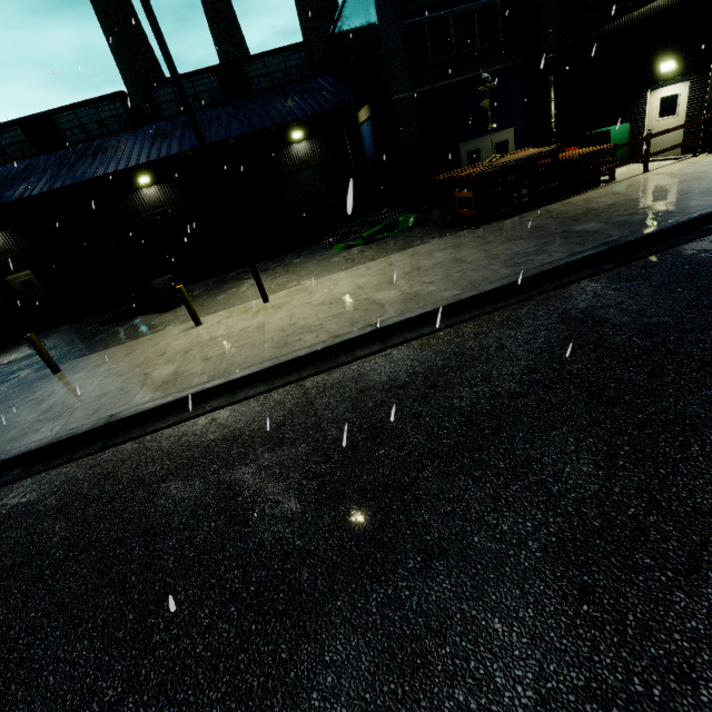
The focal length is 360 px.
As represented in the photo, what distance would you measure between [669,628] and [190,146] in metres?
20.6

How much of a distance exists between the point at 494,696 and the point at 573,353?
4007 mm

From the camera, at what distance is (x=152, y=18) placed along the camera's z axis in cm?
756

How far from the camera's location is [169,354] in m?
8.66

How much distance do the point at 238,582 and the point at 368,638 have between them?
1.32 m

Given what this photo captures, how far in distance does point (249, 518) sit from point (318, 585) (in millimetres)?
1182

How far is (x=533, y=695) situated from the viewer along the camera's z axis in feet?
6.77

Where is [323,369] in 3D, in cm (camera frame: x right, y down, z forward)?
(-57, 24, 623)

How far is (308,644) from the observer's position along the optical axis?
2607mm

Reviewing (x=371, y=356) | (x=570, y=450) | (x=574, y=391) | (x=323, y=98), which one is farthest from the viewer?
(x=323, y=98)

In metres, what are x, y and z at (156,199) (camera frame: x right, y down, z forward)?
(-12.20, -9.55, 21.75)

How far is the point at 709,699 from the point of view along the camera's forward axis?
188cm

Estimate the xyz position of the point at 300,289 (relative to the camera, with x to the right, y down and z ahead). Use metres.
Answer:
(-1.66, -1.99, 10.73)

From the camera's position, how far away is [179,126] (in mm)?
19031

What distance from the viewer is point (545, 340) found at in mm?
5250

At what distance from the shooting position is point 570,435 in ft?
11.9

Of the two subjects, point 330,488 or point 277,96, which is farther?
point 277,96

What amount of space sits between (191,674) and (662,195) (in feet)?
42.7

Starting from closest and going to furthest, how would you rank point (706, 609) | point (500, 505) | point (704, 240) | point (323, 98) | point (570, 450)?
point (706, 609) → point (500, 505) → point (570, 450) → point (704, 240) → point (323, 98)

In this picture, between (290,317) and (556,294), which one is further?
(290,317)

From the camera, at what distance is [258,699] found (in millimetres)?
2402

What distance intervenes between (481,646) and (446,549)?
696mm
